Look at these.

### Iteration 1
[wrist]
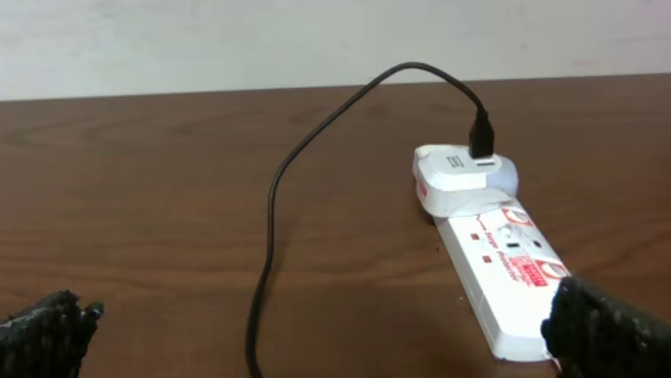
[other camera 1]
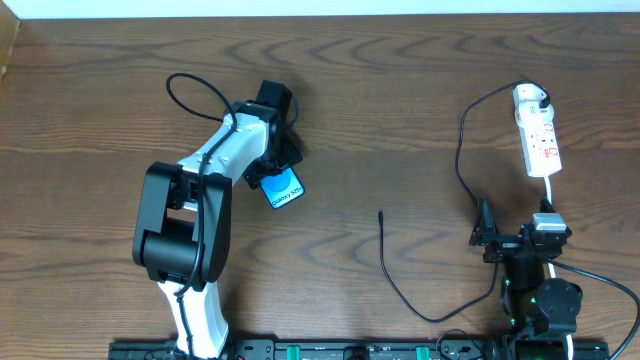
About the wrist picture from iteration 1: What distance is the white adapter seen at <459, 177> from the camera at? around 0.338 meters

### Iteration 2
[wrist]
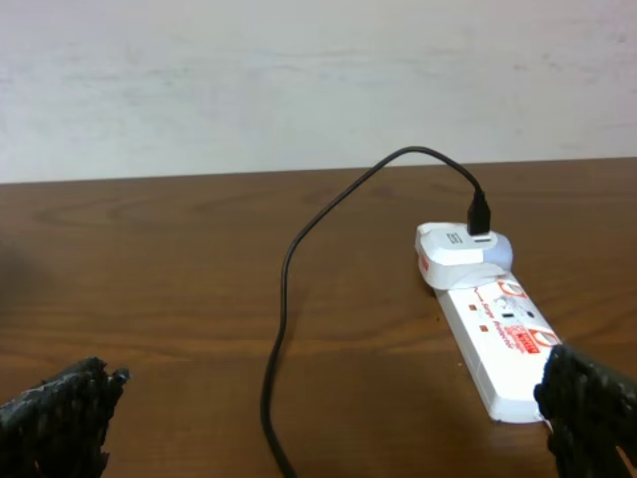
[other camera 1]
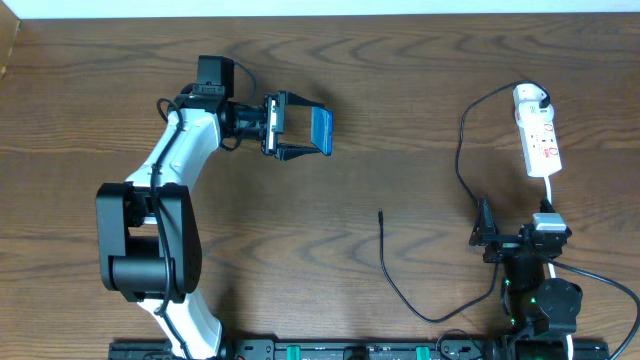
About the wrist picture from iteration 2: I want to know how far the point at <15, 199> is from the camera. around 0.572 meters
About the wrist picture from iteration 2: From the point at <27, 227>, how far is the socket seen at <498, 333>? around 0.523 meters
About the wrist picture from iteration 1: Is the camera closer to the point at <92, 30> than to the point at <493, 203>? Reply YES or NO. NO
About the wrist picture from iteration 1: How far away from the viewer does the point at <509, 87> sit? around 0.614 meters
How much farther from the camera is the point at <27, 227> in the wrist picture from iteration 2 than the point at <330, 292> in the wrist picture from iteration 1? 0.183 meters
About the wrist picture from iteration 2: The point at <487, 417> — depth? around 0.274 meters
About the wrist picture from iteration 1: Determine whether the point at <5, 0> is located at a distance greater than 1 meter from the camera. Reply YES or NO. NO
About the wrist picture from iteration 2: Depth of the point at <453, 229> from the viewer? around 0.354 meters
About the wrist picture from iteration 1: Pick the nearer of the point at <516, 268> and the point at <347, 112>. the point at <516, 268>
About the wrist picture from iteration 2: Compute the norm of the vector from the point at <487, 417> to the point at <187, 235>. around 0.345 meters
